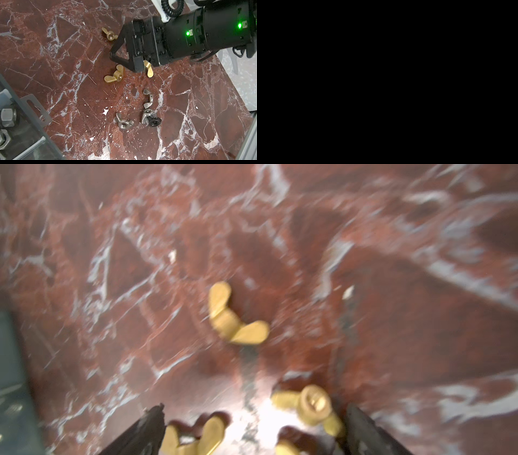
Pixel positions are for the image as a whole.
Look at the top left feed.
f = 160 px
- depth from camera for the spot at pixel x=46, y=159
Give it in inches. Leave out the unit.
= 8.7
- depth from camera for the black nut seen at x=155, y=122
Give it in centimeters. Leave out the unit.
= 31.1
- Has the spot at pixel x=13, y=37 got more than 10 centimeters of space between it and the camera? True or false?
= true
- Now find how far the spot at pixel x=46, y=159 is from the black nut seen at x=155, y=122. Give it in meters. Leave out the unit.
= 0.198
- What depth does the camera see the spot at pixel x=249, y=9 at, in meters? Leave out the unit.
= 0.169
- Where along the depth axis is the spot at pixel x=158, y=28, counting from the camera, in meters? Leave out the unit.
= 0.233
